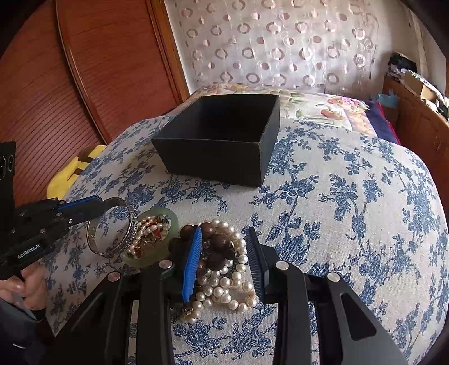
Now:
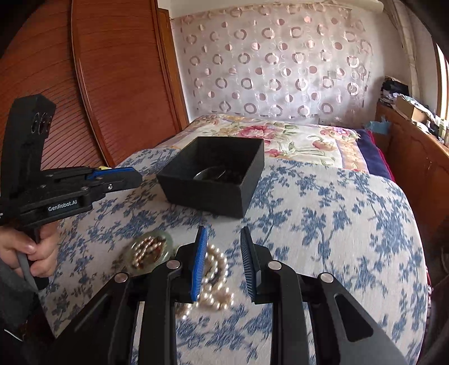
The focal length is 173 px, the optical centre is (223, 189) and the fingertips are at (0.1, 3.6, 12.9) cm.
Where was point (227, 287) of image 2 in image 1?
[247, 280]
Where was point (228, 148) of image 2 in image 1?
[238, 105]
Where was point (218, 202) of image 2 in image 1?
[230, 167]
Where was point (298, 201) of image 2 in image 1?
[323, 167]
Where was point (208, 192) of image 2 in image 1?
[217, 154]
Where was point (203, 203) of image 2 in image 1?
[210, 170]
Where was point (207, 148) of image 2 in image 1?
[212, 107]
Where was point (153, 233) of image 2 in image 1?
[151, 211]
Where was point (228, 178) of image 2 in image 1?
[241, 137]
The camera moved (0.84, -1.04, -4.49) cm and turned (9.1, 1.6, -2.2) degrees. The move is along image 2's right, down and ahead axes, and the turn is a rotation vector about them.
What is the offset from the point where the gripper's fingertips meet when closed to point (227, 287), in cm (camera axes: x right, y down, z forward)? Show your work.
Match in image 1: (247, 280)
Lens distortion: too large to triangulate
Depth ≈ 15.4 cm
Right of the camera ≈ 0.4 cm
Down from the camera ≈ 9.9 cm
Offset = (right, down, depth) − fingertips = (0.4, 9.9, 15.4) − (0.1, 3.6, 12.9) = (0.3, 6.3, 2.5) cm
Between the fingers? no
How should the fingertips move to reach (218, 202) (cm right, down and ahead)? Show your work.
Match in image 1: (230, 167)
Lens distortion: small
With the camera's turn undone = (230, 167) rotated by (-9.1, -1.6, 2.2) degrees = (225, 195)
Disparity in x = 225 − 218 = 7 px, too small to triangulate
Depth ≈ 21.7 cm
Right of the camera = (x − centre x) × depth ÷ focal length = (218 − 223) × 21.7 ÷ 173 = -0.6 cm
Down from the camera = (y − centre y) × depth ÷ focal length = (202 − 189) × 21.7 ÷ 173 = 1.6 cm
Offset = (right, down, depth) − fingertips = (-0.6, 1.6, 21.7) − (0.1, 3.6, 12.9) = (-0.7, -2.0, 8.8) cm
Between the fingers? no
